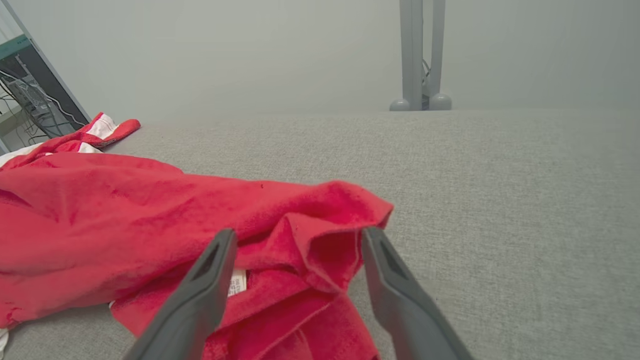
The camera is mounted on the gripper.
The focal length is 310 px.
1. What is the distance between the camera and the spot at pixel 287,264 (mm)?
123 millimetres
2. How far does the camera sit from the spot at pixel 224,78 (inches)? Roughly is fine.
27 inches
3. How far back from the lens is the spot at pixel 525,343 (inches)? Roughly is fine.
6 inches
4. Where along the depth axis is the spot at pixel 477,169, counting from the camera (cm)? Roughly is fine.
24 centimetres
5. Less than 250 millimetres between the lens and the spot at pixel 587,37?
no
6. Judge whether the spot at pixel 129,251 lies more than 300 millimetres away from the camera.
no
